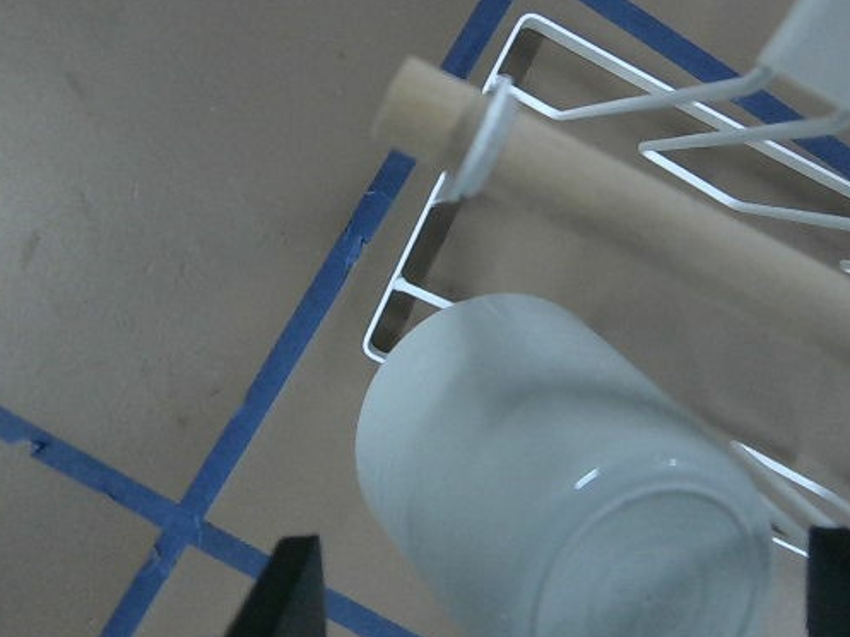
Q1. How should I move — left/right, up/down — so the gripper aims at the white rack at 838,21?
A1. About 4.4 centimeters right and 10.0 centimeters up.

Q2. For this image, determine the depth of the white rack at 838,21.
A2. Roughly 13.2 centimeters from the viewpoint.

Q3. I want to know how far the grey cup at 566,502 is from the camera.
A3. Its depth is about 13.2 centimeters.

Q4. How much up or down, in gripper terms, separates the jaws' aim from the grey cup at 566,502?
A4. A correction of 2.1 centimeters up.

